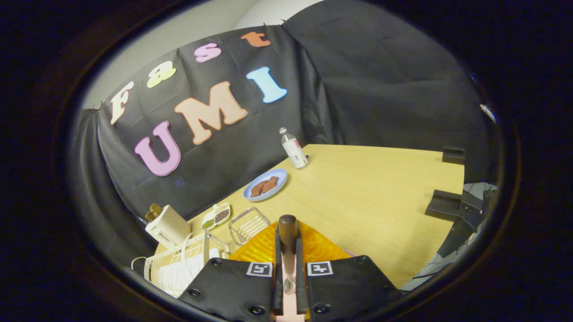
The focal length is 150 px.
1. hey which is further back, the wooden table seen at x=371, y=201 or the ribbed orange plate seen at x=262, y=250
wooden table
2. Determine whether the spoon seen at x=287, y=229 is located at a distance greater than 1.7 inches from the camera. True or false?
true
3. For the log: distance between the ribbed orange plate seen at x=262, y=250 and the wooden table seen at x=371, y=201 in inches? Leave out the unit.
11.0
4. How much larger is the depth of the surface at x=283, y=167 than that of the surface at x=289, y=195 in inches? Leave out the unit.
11.8
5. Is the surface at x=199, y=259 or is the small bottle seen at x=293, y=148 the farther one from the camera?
small bottle seen at x=293, y=148
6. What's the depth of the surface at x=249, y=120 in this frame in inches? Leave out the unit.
33.7
